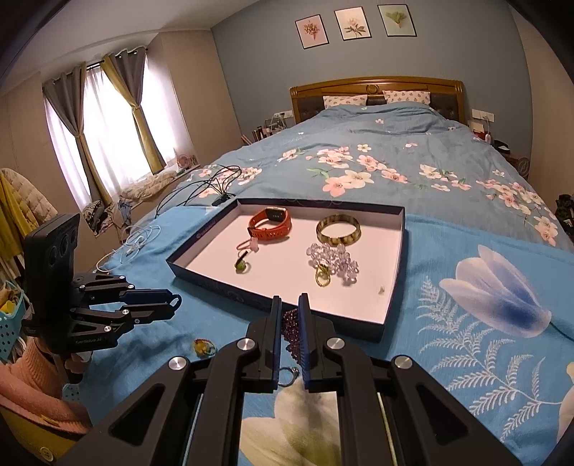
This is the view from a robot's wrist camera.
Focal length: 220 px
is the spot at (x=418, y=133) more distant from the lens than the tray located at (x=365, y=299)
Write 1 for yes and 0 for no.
1

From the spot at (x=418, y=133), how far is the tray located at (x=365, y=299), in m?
1.372

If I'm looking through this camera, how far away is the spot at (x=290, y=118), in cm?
226.5

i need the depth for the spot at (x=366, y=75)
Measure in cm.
154.9

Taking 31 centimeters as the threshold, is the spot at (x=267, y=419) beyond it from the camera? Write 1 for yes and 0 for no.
0

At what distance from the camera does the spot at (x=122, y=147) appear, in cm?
175.4

